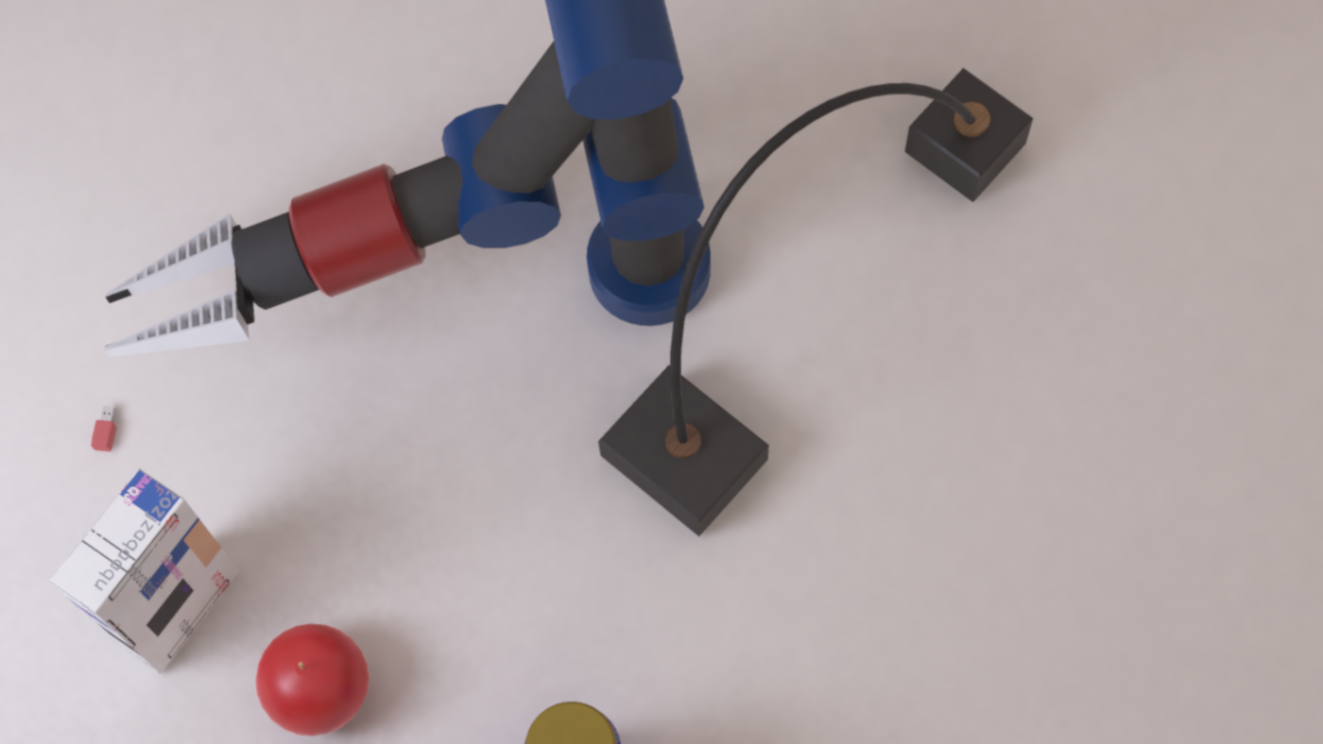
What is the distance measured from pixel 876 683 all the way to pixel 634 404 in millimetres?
261

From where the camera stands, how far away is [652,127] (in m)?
1.362

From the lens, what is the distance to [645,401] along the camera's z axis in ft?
5.089

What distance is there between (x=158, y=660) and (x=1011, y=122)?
733 millimetres

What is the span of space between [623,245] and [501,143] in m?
0.154

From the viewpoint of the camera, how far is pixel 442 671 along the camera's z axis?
59.91 inches

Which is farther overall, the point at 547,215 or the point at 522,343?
the point at 522,343

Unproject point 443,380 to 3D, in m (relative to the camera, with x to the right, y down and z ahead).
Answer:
(-0.161, 0.007, 1.600)

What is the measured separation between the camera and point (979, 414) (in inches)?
62.20

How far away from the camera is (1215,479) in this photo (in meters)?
1.558

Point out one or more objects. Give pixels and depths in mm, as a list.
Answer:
- box (146, 571): 1402 mm

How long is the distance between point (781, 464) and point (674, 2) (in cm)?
39.4

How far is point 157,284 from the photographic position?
153.6cm

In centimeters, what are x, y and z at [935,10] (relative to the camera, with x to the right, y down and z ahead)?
(21.5, -28.5, 170.2)

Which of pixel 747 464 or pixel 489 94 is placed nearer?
pixel 747 464

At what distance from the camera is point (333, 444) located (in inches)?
62.39

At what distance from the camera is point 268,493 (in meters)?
1.572
